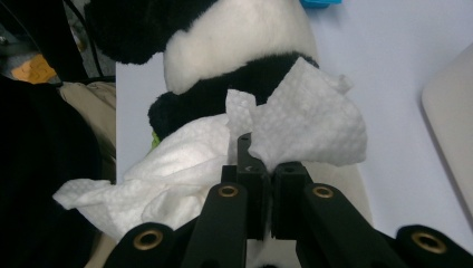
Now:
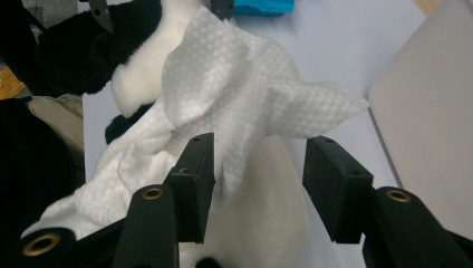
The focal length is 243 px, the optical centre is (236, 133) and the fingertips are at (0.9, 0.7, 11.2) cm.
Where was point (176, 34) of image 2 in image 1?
[247, 1]
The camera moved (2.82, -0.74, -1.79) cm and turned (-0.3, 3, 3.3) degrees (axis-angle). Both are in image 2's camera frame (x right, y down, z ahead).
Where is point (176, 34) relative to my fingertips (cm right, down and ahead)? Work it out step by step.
Same point in image 1: (247, 1)
Lens distortion: small
With the camera's turn undone = (247, 1) rotated by (0.3, -3, -3.3) degrees = (227, -1)
Disparity in x = 227 − 176 = 51 px
Pixels from centre = 227 − 236 = -9 px
Depth = (focal length × move right − pixels from centre × move ahead) / disparity = (243 × 2.82 − (-9) × (-1.79)) / 51 = (685.26 − 16.11) / 51 = 669.15 / 51 = 13.1 cm
Right of the camera = (x − centre x) × depth / focal length = (176 − 236) × 13.1 / 243 = -3.2 cm
Down from the camera = (y − centre y) × depth / focal length = (34 − 133) × 13.1 / 243 = -5.3 cm
Offset = (right, down, depth) − fingertips = (-3.2, -5.3, 13.1) − (0.9, 0.7, 11.2) = (-4.1, -6.0, 1.9) cm
Would closing now pinch that exact spot? no
